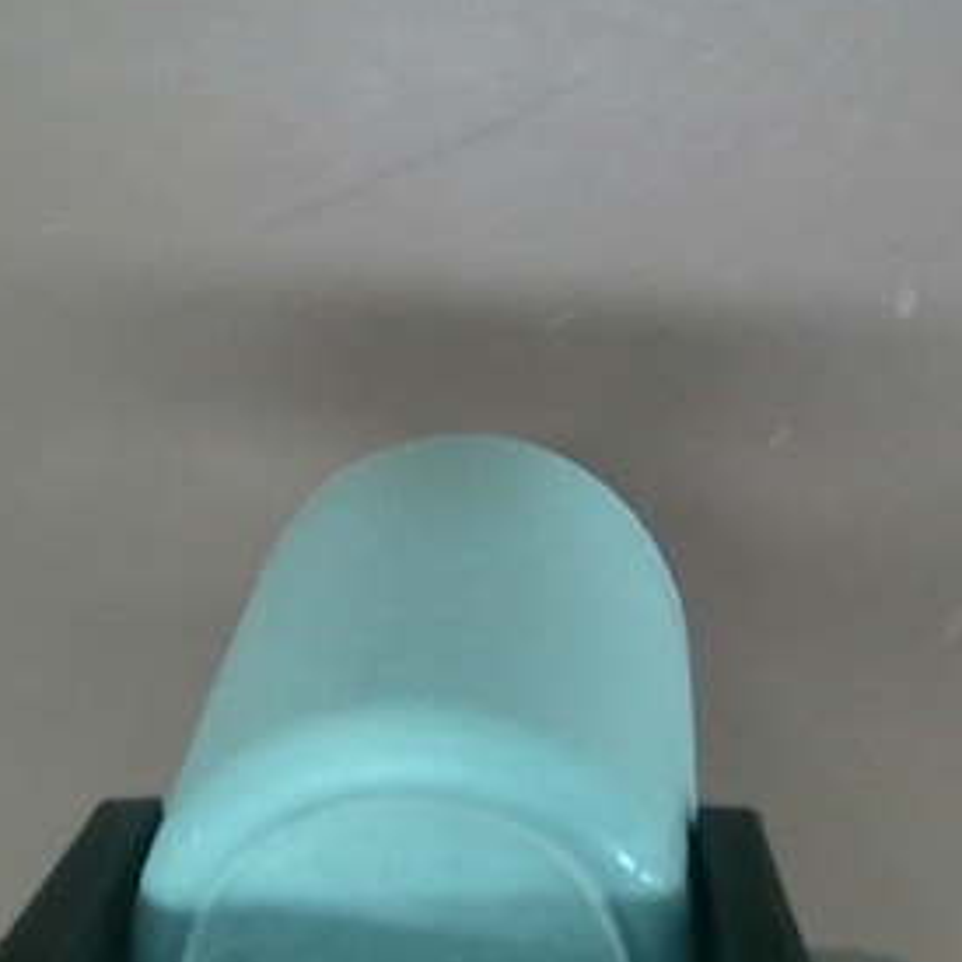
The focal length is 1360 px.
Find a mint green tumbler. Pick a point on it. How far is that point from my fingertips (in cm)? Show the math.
Where the fingertips would meet: at (437, 872), depth ≈ 16.4 cm
Mint green tumbler: at (414, 918), depth ≈ 12.7 cm
Ahead = object depth - fingertip depth = 12.7 - 16.4 = -3.7 cm
Right of the fingertips ≈ 0.0 cm
Down from the fingertips ≈ -0.9 cm
Distance = √(ahead² + right² + down²) = √((-3.7)² + 0.0² + (-0.9)²) = 3.8 cm
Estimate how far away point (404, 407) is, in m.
0.323
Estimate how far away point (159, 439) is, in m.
0.325
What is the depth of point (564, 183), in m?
0.313
